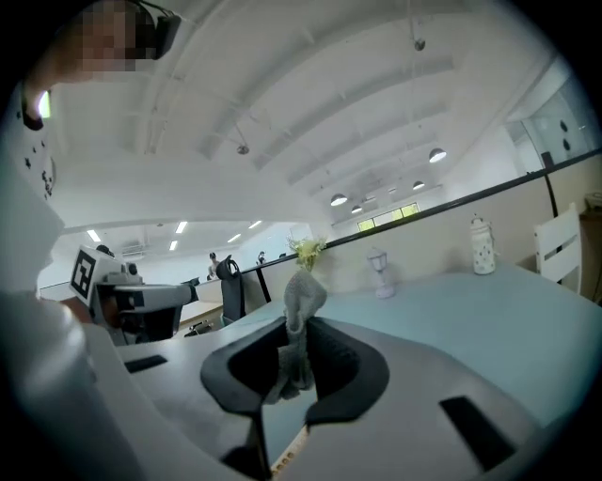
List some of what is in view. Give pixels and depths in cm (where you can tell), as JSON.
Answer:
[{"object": "grey cloth", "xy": [306, 295], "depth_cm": 10.4}, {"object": "calculator", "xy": [288, 457]}]

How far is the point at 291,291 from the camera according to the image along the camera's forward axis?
0.344 feet

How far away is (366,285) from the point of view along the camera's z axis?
2.019 ft

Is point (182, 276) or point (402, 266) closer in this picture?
point (402, 266)

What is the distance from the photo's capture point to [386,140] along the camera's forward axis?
3310mm

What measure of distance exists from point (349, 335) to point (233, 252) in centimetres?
692.1

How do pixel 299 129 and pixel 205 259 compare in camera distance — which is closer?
pixel 299 129

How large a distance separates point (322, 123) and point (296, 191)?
2508 millimetres

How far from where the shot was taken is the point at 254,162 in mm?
3309

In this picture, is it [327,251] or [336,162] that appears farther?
[336,162]

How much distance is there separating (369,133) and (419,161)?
2736mm

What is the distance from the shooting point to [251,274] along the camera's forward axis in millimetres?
1043

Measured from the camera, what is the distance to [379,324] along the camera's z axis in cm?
33.4

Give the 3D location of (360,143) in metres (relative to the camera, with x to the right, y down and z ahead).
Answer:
(1.646, -2.875, 3.349)

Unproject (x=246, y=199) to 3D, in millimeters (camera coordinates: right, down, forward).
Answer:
(-1343, -1093, 3221)

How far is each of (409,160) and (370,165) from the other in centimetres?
166.0

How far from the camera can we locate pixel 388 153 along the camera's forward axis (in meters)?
3.96

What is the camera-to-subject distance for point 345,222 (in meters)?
6.33
